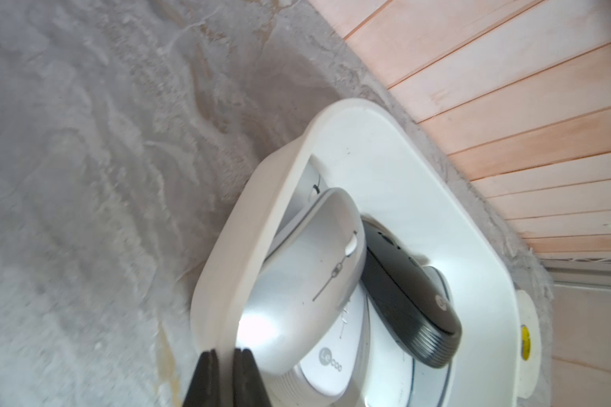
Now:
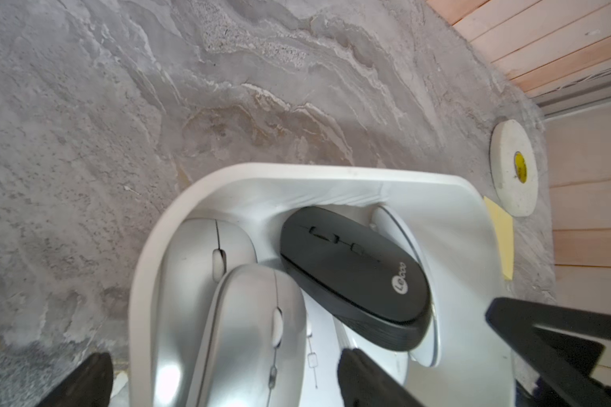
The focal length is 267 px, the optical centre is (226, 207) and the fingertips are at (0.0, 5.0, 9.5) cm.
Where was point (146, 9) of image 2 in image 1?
[169, 155]
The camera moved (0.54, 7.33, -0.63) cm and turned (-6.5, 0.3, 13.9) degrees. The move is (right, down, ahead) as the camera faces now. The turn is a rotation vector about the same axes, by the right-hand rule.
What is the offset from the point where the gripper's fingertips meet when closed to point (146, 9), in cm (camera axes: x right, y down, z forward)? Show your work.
In image 1: (169, 155)
Lens distortion: small
Corrected for the turn = (169, 155) rotated by (6.5, -0.3, -13.9) degrees = (151, 139)
Disparity in y = 139 − 9 = 130 px
Pixels from centre = 139 − 207 = -68 px
Depth = (focal length × move down − pixels from centre × move ahead) / disparity = (267 × 7.33 − (-68) × (-0.63)) / 130 = (1957.11 − 42.84) / 130 = 1914.27 / 130 = 14.7 cm
Right of the camera ≈ -4.4 cm
Down from the camera ≈ -10.3 cm
From the fingertips = (right, down, depth) − fingertips = (-4.4, -10.3, 14.7) − (0.0, 5.0, 9.5) = (-4.4, -15.3, 5.2) cm
Between the fingers? no
